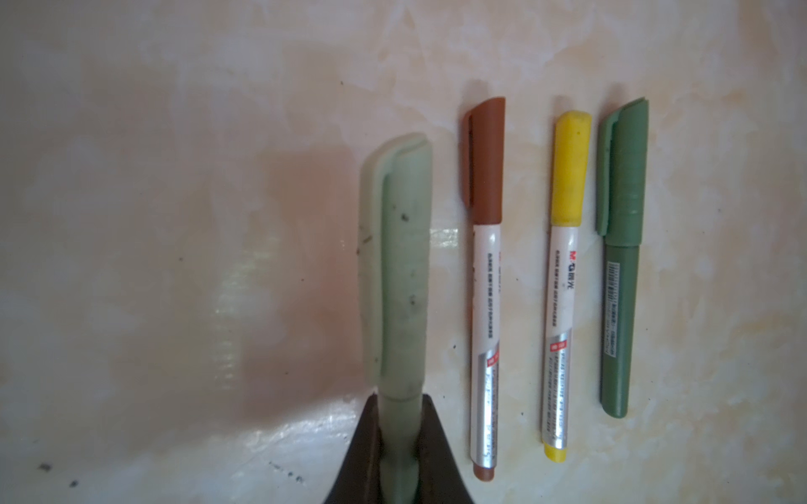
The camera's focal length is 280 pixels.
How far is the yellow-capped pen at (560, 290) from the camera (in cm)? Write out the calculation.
Actual size ≈ 14.2 cm
Opposite edges: (548, 457), (574, 111)
Apparent size = √((574 - 548)² + (457 - 111)²) = 347 px
Depth = focal length × actual size / apparent size = 280 × 14.2 / 347 = 11.5 cm
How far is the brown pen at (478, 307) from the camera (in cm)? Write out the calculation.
Actual size ≈ 14.0 cm
Opposite edges: (474, 474), (483, 102)
Apparent size = √((483 - 474)² + (474 - 102)²) = 372 px
Depth = focal length × actual size / apparent size = 280 × 14.0 / 372 = 10.5 cm
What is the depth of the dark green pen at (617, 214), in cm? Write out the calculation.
Actual size ≈ 13.4 cm
Opposite edges: (607, 413), (624, 105)
Apparent size = √((624 - 607)² + (413 - 105)²) = 308 px
Depth = focal length × actual size / apparent size = 280 × 13.4 / 308 = 12.2 cm
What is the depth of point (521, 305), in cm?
12.5
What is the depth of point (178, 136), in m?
0.083
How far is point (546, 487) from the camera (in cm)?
14.0
